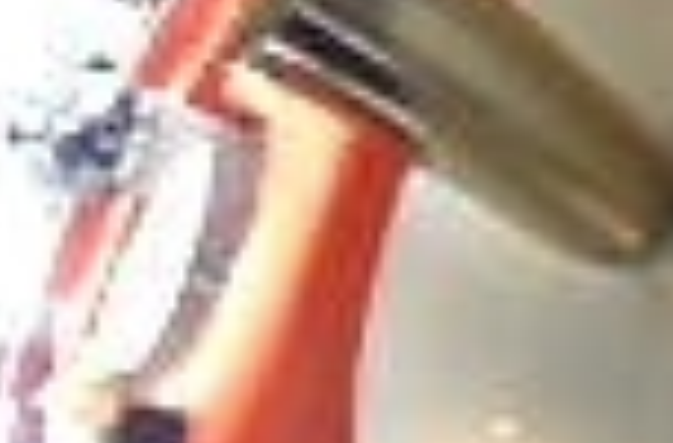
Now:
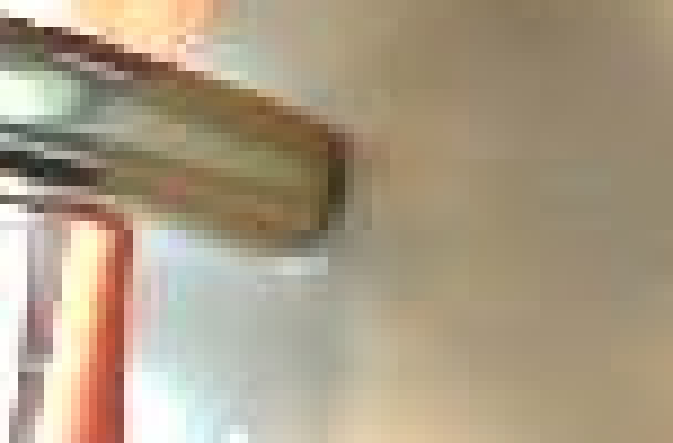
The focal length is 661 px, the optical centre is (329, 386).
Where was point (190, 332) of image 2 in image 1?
[469, 315]
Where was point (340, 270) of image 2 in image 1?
[650, 296]
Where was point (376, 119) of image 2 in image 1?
out of view
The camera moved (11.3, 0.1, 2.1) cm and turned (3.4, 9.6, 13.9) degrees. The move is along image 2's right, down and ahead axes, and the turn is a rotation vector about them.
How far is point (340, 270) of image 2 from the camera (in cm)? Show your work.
Same point in image 1: (650, 296)
Lens distortion: too large to triangulate
Estimated depth ≈ 40.1 cm
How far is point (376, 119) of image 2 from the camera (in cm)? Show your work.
Same point in image 1: out of view, so can't triangulate
Estimated depth ≈ 39.1 cm
